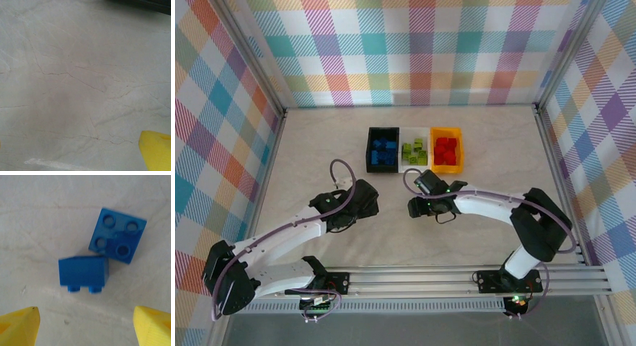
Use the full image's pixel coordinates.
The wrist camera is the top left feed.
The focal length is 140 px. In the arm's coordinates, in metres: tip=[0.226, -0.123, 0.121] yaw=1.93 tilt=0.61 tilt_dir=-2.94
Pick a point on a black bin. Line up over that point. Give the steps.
Black bin: pixel (155, 5)
Going straight down, the gripper lands at: (60, 121)
Error right in the image ≈ 0.125 m
Error up in the image ≈ 0.155 m
Image right, in the arm's axes = (cos(yaw), sin(yaw)) = (cos(1.93), sin(1.93)) = (-0.352, 0.936)
Image up, in the arm's axes = (-sin(yaw), cos(yaw)) = (-0.936, -0.352)
Move = error right × image right + error up × image up = 0.125 × (-0.352, 0.936) + 0.155 × (-0.936, -0.352) = (-0.189, 0.062) m
New position = tip + move = (0.226, -0.123) + (-0.189, 0.062) = (0.037, -0.061) m
Distance to move = √((-0.189)² + 0.062²) = 0.199 m
Already lined up (within 0.02 m)? 0.199 ≥ 0.02, so no
